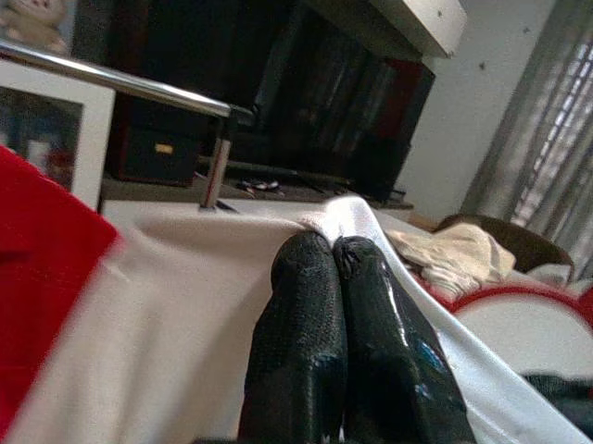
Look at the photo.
Please determine how far apart point column 77, row 98 and point column 44, row 245 are. I need it in cm. No need to be exact. Reply in plain English.
It comes to 66 cm.
Report the depth value at point column 77, row 98. I need it in cm. No need to be exact. Reply in plain English.
Maybe 83 cm.
Looking at this photo, is point column 44, row 245 farther from the camera than point column 96, row 103? (yes/no)
no
Which one's nearer, point column 196, row 245 or point column 150, row 52? Reply in plain English.
Point column 196, row 245, I think.
From point column 150, row 52, how far is point column 359, row 379, in cm? No need to be exact. Reply in plain English.
It comes to 107 cm.
